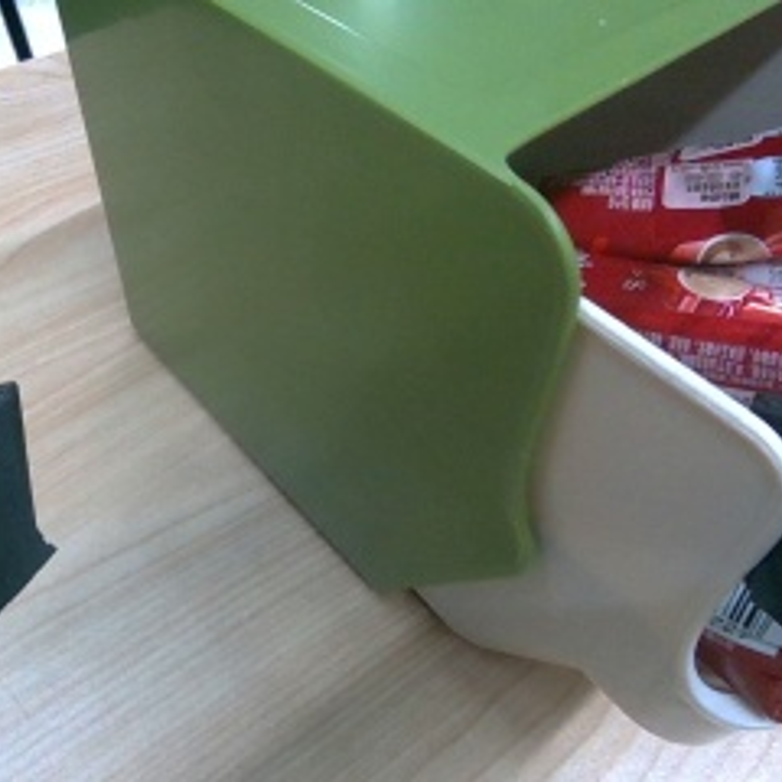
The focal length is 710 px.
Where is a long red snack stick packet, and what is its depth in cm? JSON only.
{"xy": [773, 206], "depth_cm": 13.0}
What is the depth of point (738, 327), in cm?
11.9
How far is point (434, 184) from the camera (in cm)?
9.2
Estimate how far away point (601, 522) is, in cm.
9.4
